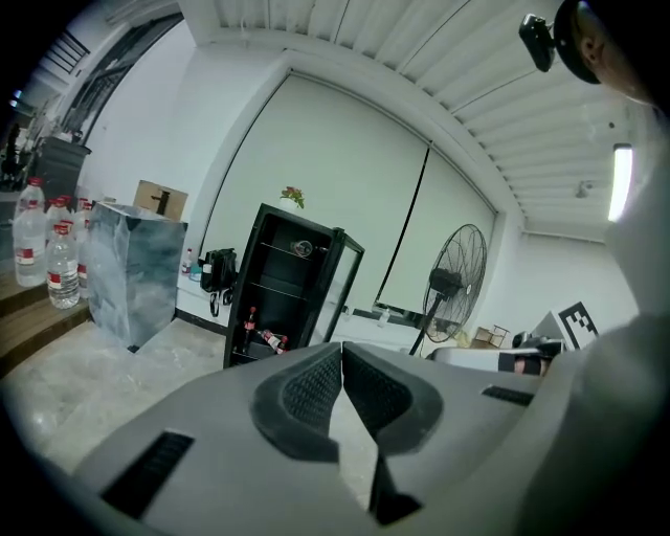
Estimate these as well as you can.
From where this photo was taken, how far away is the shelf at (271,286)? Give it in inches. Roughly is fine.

38 in

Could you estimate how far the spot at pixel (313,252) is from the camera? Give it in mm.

829 mm

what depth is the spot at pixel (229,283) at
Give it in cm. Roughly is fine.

110 cm

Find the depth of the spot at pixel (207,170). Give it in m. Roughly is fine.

0.85 m

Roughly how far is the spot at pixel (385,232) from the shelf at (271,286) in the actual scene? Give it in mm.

1117 mm

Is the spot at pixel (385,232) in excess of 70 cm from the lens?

yes

